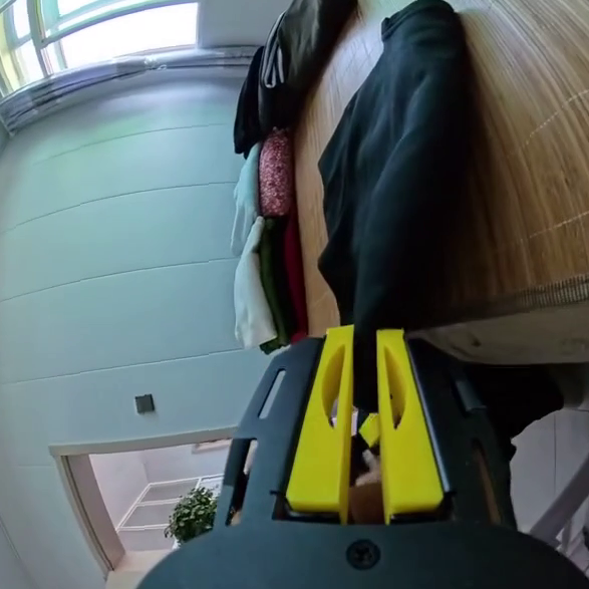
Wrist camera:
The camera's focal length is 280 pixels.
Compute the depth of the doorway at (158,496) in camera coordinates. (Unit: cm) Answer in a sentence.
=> The distance from the camera to the doorway at (158,496) is 329.5 cm.
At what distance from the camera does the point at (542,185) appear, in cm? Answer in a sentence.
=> Measured from the camera, the point at (542,185) is 12.7 cm away.
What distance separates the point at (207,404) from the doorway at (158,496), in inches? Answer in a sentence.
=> In the real scene, the point at (207,404) and the doorway at (158,496) are separated by 128.0 in, point to point.
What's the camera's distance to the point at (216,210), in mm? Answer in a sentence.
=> The distance between the lens and the point at (216,210) is 1847 mm.
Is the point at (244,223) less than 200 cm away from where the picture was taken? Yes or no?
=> Yes.
